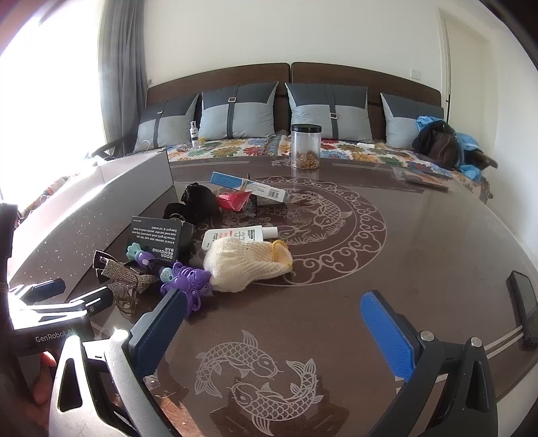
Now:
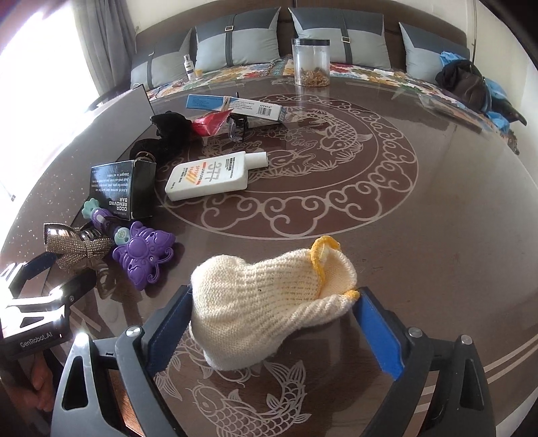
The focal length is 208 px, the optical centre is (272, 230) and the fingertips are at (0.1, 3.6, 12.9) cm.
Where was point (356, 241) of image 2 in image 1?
[341, 286]
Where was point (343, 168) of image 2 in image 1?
[331, 239]
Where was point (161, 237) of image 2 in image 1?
[200, 275]
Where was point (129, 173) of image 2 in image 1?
[177, 230]
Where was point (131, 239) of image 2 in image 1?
[175, 277]
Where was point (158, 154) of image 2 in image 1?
[189, 218]
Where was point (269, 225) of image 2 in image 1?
[282, 277]
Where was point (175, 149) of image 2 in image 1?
[202, 216]
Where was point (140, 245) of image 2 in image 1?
[183, 282]
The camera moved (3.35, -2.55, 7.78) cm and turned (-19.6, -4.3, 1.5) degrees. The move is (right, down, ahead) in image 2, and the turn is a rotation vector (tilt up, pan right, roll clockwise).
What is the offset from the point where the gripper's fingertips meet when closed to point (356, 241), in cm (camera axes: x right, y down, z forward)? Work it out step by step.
Same point in image 1: (341, 286)
Lens distortion: too large to triangulate
Estimated depth ≈ 15.3 cm
Right of the camera ≈ 6.6 cm
Down from the camera ≈ 0.9 cm
From the fingertips = (right, down, depth) − fingertips = (6.6, 0.9, 15.3) − (0.1, 3.6, 12.9) = (6.5, -2.7, 2.4) cm
Between the fingers? no
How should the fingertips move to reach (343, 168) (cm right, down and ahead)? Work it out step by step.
Same point in image 1: (331, 239)
Lens distortion: small
Corrected for the turn = (331, 239) rotated by (19.6, 4.3, -1.5) degrees = (351, 163)
Shift in x = 351 − 343 = 8 px, too small to triangulate
Estimated depth ≈ 20.2 cm
Right of the camera ≈ 7.4 cm
Down from the camera ≈ -6.5 cm
From the fingertips = (right, down, depth) − fingertips = (7.4, -6.5, 20.2) − (0.1, 3.6, 12.9) = (7.3, -10.1, 7.3) cm
Between the fingers? no
